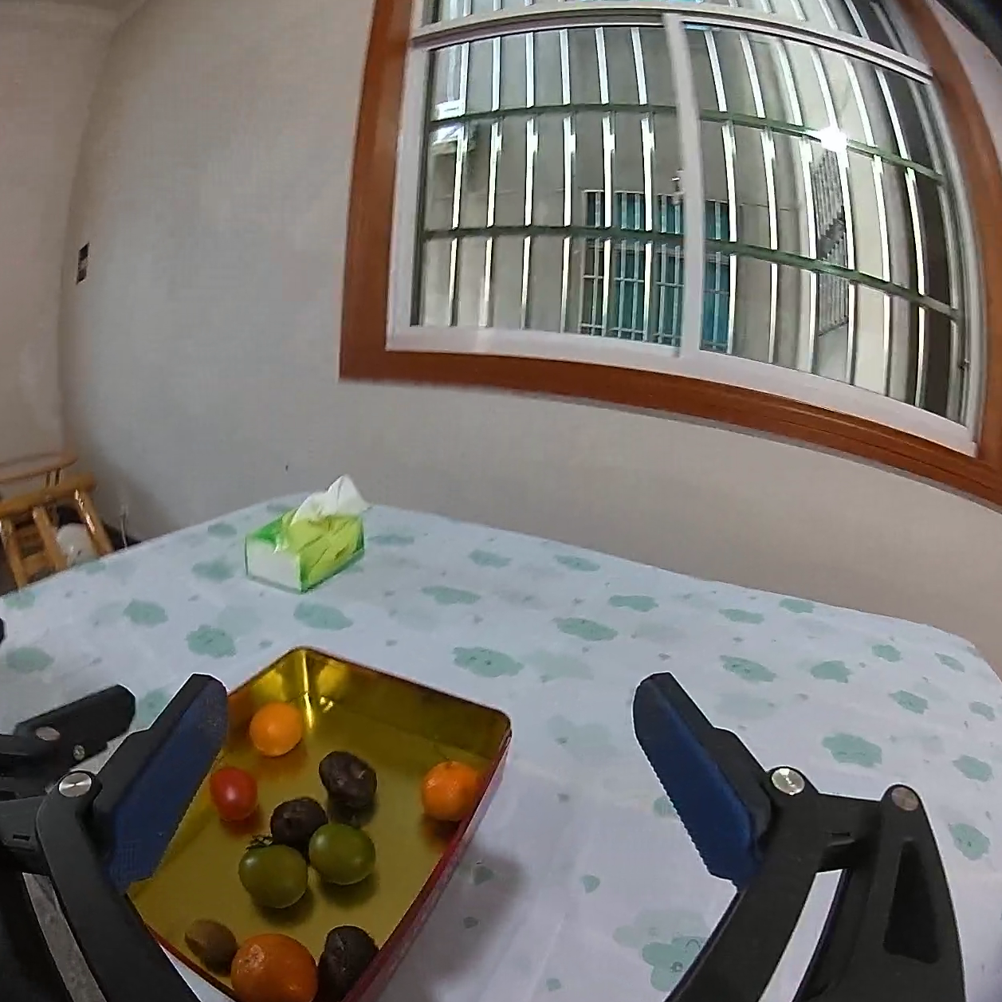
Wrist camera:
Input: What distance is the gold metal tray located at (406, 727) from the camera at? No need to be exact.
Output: 34 centimeters
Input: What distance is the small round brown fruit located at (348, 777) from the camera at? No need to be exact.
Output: 27 centimeters
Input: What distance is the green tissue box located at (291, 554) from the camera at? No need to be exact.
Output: 53 centimeters
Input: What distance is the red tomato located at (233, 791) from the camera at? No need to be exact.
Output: 25 centimeters
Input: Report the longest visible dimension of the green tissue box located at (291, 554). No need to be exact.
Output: 14 centimeters
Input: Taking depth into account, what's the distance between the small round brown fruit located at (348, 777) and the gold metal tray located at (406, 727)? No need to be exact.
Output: 8 centimeters
